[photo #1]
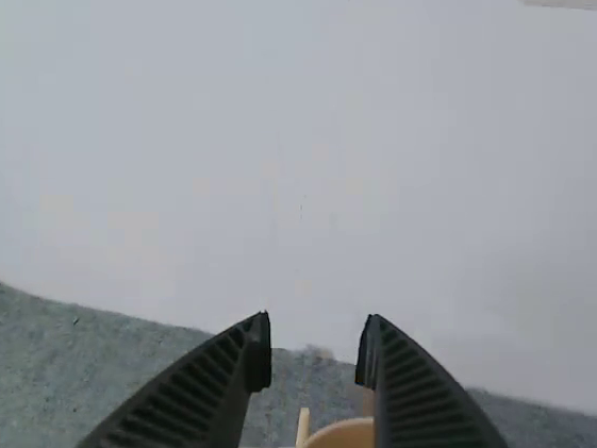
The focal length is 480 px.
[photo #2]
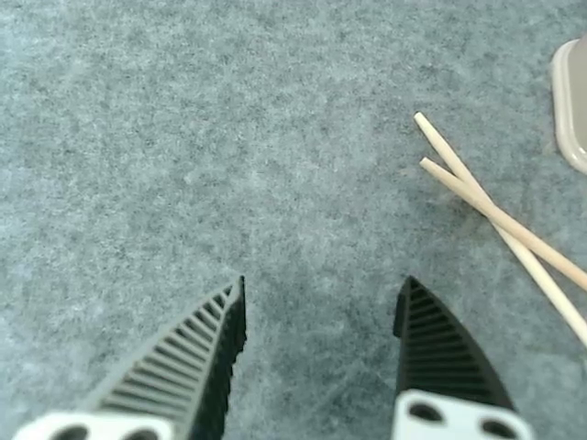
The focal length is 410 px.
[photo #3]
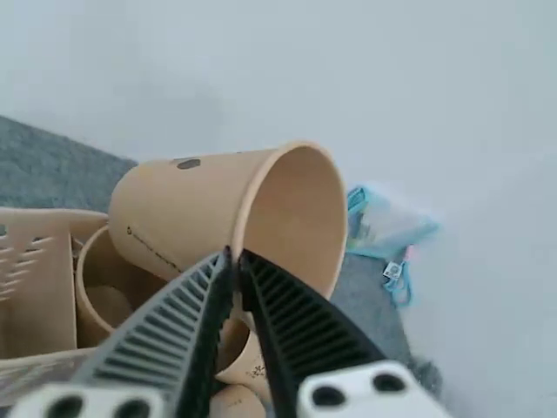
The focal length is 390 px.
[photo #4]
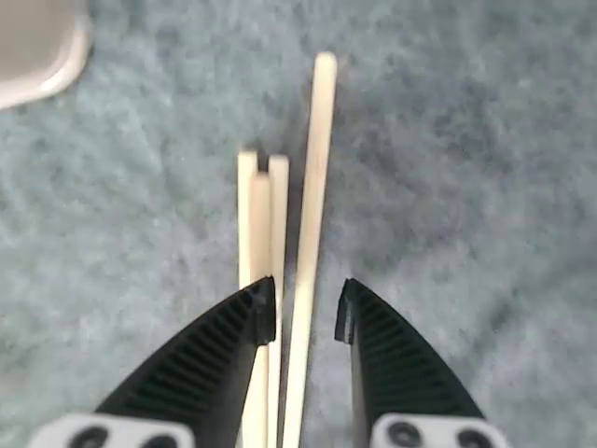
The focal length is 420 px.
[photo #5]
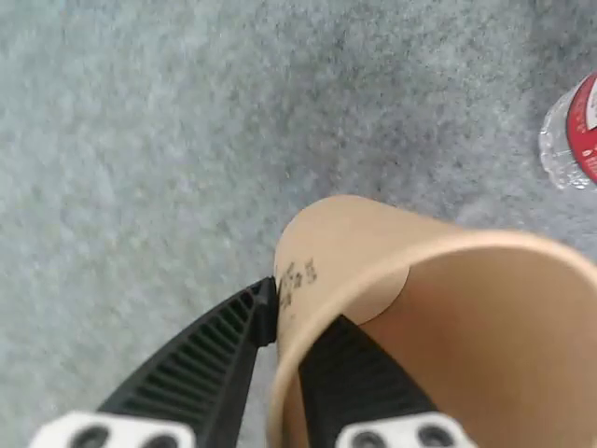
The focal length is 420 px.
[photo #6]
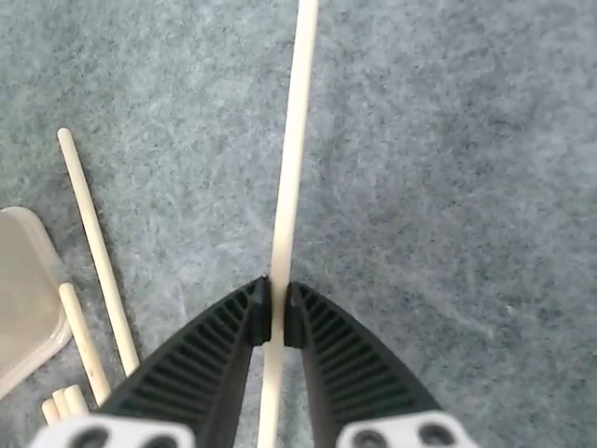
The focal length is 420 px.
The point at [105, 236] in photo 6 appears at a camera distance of 7.3 inches.
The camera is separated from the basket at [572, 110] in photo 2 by 6.3 inches.
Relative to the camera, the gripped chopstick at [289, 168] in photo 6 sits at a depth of 5.2 inches.
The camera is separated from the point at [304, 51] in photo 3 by 17.3 inches.
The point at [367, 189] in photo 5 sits 8.7 inches from the camera.
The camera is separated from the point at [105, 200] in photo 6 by 7.4 inches.
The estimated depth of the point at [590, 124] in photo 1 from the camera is 12.8 inches.
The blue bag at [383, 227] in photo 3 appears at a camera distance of 31.7 inches.
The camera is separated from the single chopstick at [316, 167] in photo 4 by 4.7 inches.
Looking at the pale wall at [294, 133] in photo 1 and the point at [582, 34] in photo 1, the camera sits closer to the point at [582, 34] in photo 1.
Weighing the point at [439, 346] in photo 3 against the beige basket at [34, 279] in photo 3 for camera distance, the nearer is the beige basket at [34, 279] in photo 3.
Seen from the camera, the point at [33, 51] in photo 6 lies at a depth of 8.6 inches.
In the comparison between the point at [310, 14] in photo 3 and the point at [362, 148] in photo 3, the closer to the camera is the point at [310, 14] in photo 3.
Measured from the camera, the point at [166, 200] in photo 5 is 9.3 inches away.
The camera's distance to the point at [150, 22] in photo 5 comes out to 9.6 inches.
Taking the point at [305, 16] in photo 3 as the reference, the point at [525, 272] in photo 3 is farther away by 12.5 inches.
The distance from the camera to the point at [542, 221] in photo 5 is 8.2 inches.
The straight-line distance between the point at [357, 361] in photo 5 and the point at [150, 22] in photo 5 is 9.2 inches.
